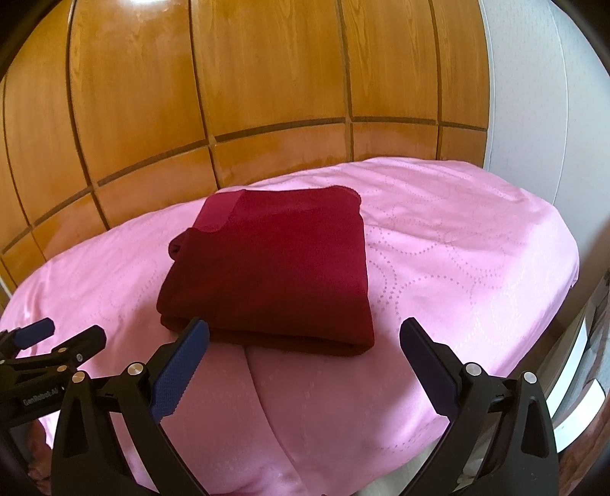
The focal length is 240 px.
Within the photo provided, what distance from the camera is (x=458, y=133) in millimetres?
685

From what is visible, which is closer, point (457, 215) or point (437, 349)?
point (437, 349)

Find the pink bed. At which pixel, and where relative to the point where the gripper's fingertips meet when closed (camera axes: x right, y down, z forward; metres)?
(476, 267), offset (0.228, -0.020, 0.124)

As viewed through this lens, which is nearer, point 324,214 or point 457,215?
point 324,214

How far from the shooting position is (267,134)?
572mm

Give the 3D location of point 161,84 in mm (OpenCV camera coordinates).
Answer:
(-364, -433, 397)

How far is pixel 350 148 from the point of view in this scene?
0.657 meters

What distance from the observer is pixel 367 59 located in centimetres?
49.2

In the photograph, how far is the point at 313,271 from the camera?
9.57 inches

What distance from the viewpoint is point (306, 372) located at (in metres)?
0.183

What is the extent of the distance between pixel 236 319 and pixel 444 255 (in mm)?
270

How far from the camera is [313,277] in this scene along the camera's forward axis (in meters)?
0.237

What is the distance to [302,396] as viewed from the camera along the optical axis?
0.166m

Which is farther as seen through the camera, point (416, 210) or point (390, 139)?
point (390, 139)

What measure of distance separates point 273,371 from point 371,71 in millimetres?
754

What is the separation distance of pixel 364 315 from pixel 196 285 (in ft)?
0.573

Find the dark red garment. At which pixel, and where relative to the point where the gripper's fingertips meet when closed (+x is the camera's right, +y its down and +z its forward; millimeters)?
(274, 267), offset (-33, -23, 120)

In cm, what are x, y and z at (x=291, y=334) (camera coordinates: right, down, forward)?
(-1.1, 6.9, 19.8)

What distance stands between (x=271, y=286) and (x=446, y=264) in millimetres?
221
